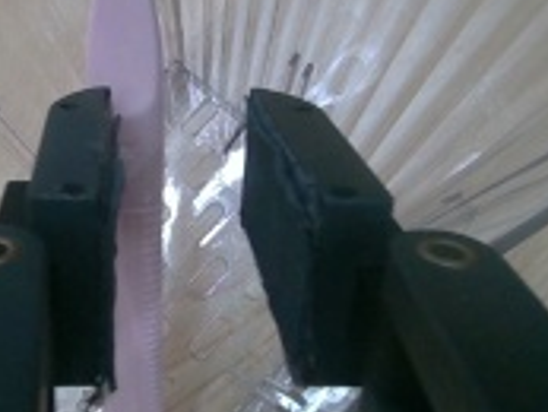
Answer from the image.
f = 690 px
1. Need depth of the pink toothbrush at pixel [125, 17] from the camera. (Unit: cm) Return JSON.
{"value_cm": 8.7}
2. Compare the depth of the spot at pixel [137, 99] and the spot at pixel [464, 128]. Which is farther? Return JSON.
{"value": "spot at pixel [464, 128]"}
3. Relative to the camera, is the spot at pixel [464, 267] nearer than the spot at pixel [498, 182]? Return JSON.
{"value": true}
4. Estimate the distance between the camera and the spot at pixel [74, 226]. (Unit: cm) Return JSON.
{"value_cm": 7.4}
